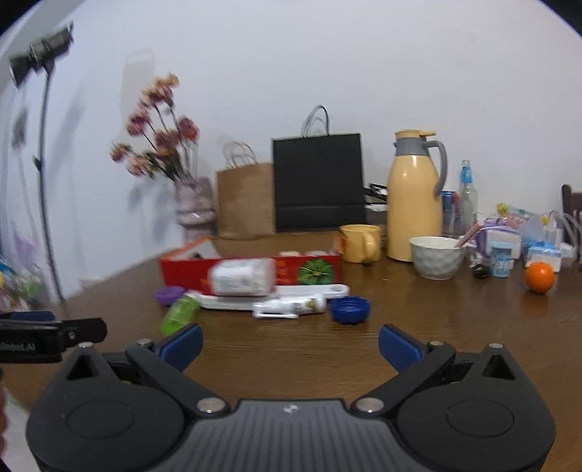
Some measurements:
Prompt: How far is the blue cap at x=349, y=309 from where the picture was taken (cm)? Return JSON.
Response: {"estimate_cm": 34.0}

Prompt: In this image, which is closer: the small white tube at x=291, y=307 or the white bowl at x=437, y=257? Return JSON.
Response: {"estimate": "small white tube"}

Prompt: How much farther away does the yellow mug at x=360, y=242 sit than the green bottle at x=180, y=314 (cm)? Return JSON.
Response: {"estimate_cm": 26.1}

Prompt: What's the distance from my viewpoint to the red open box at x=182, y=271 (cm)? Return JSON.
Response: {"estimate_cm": 45.4}

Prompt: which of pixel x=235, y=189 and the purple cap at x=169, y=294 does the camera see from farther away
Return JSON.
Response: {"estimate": "pixel x=235, y=189"}

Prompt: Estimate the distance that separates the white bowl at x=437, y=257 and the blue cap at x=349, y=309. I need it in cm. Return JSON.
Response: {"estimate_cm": 21.7}

